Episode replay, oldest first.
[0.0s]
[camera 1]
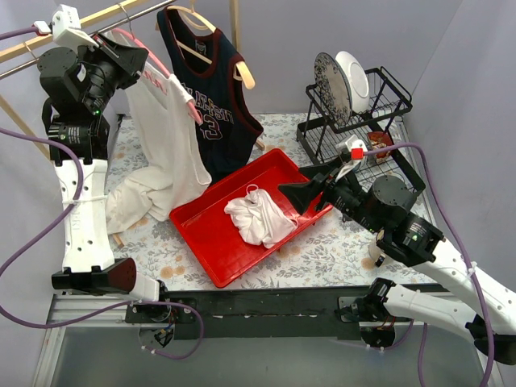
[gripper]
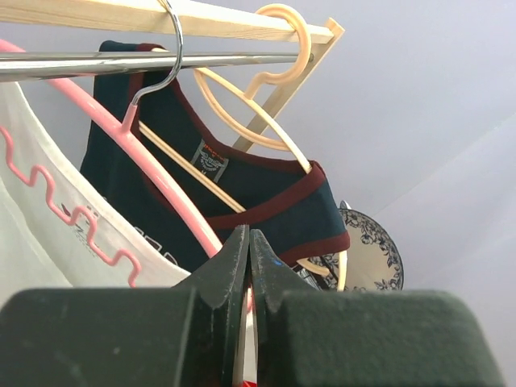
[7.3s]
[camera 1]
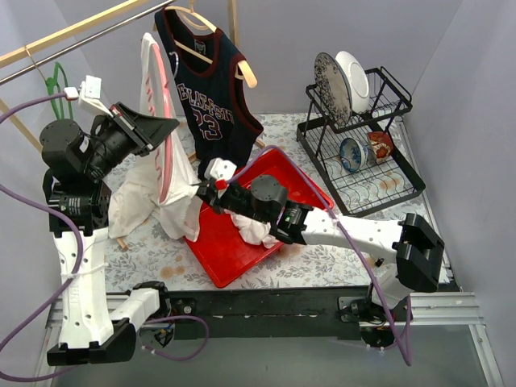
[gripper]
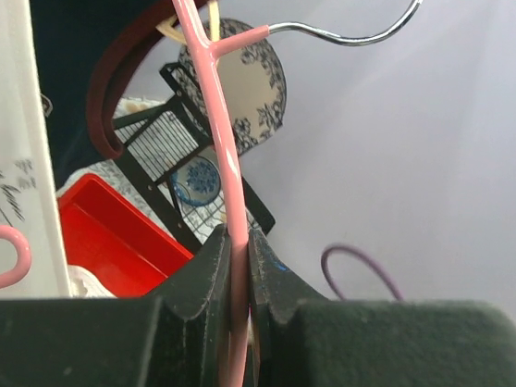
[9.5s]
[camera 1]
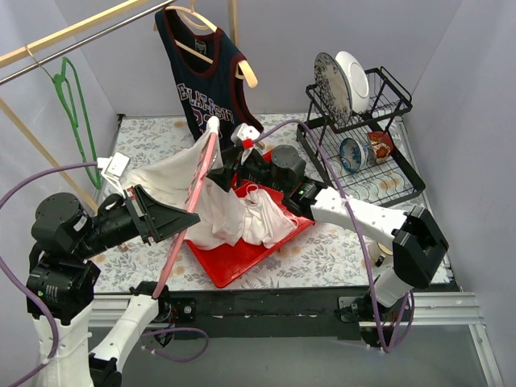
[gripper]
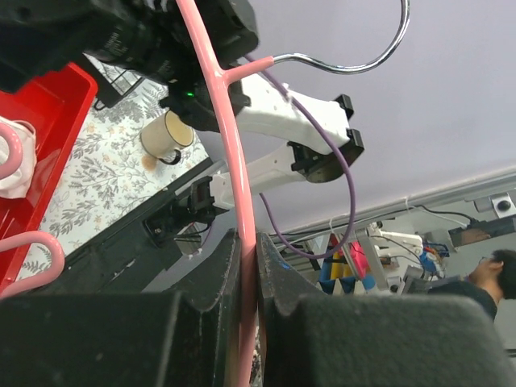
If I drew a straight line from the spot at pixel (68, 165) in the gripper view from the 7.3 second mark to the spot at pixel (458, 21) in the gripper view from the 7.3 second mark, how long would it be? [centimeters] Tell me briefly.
77.5 cm
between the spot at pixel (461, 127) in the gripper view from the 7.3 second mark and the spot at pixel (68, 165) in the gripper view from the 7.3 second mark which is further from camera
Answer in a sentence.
The spot at pixel (461, 127) in the gripper view from the 7.3 second mark is the more distant one.
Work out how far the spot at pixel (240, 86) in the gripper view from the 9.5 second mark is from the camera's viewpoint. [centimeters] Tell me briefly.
34.9 cm or so.
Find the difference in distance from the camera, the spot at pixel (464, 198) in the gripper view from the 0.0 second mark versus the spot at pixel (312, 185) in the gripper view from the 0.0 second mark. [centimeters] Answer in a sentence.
The spot at pixel (464, 198) in the gripper view from the 0.0 second mark is farther by 50.3 cm.
